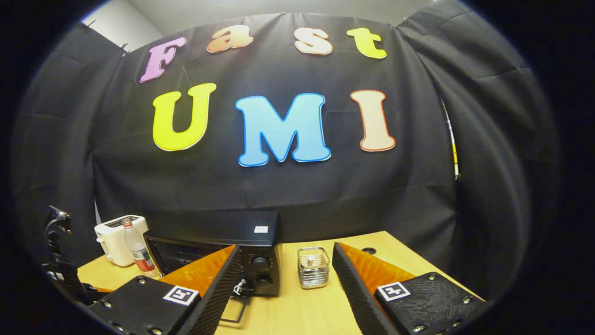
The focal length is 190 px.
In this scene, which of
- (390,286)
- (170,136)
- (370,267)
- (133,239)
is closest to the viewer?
(390,286)

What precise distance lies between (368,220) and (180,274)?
0.717 meters

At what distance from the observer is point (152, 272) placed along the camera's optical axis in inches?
12.59

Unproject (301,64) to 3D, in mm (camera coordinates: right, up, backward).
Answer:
(28, 497, -679)

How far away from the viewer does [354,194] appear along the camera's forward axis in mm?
676

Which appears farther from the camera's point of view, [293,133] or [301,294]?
[293,133]

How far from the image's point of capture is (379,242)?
0.574 meters

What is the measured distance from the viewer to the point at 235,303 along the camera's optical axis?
29.1 cm

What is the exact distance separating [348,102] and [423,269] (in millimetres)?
713

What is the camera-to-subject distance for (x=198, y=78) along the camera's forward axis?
63.5cm

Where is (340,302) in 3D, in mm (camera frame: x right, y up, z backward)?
(105, -334, -298)

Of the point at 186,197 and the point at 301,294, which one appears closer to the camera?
the point at 301,294

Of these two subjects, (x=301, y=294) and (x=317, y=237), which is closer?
(x=301, y=294)

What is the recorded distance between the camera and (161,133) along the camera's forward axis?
0.612 meters

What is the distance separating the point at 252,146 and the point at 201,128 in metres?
0.224

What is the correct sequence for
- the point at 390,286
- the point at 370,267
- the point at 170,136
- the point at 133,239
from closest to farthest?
the point at 390,286 → the point at 370,267 → the point at 133,239 → the point at 170,136

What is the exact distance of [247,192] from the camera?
0.651 m

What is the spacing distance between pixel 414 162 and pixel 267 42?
2.935 feet

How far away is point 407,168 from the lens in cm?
69.4

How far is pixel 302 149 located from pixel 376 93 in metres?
0.442

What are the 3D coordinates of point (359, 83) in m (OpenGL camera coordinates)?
(0.277, 0.409, -0.696)

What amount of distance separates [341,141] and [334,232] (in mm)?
398

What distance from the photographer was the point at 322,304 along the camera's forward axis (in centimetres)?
29.9
